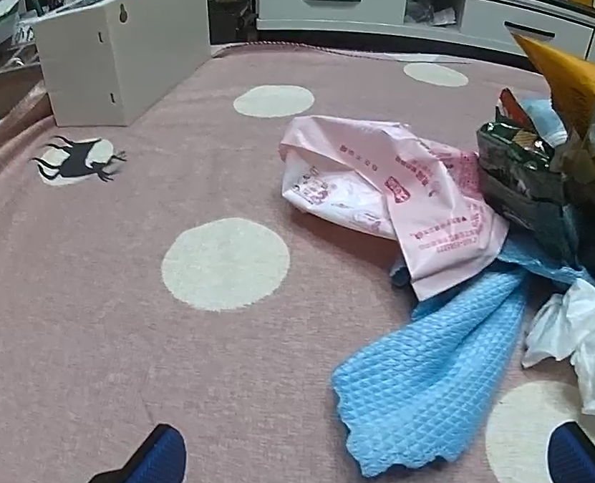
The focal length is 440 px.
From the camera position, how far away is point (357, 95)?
0.397 metres

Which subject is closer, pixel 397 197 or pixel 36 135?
pixel 397 197

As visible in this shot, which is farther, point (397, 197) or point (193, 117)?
point (193, 117)

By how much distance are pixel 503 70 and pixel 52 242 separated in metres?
0.516

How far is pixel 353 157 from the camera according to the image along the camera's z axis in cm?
23.8

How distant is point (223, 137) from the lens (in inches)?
13.39

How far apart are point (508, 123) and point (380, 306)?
13.2 cm

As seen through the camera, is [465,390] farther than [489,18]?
No

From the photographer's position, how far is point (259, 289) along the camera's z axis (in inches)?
8.75

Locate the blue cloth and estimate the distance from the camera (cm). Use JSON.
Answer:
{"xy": [434, 367], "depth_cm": 17.0}

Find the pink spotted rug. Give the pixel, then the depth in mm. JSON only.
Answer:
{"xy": [97, 288], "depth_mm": 227}

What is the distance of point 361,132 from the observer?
0.750 feet

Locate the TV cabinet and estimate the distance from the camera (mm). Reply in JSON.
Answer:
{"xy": [455, 13], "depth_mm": 1606}

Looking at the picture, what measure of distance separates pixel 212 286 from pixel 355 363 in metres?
0.092

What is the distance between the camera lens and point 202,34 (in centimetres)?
46.1

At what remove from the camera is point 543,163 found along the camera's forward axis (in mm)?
179

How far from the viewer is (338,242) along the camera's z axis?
0.807 ft

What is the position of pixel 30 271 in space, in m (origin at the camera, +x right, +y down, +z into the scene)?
(-0.169, 0.012, 0.240)

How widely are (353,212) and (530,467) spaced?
0.492 ft

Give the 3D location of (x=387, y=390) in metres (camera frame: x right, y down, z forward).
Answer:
(0.034, 0.057, 0.161)
